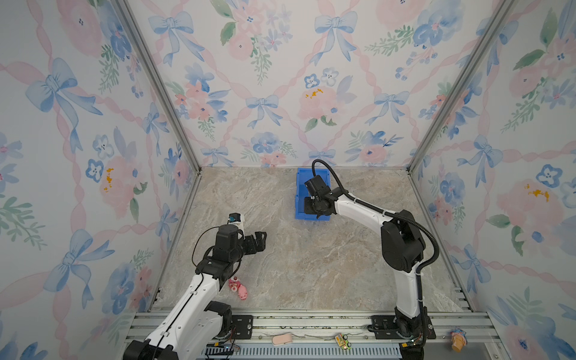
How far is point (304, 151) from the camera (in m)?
1.182
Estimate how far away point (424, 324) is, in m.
0.640
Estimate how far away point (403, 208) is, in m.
1.062
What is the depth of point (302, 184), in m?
1.134
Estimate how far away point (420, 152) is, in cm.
114.4
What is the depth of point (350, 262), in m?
0.902
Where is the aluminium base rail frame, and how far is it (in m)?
(280, 334), 0.736 m
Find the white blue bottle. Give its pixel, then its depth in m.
(235, 218), 0.743 m
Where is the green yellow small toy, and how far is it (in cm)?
(342, 340), 71.1 cm
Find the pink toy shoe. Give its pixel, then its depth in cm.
(234, 283), 80.6 cm
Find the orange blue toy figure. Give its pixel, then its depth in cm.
(459, 337), 71.1 cm
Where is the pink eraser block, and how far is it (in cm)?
(280, 339), 71.4 cm
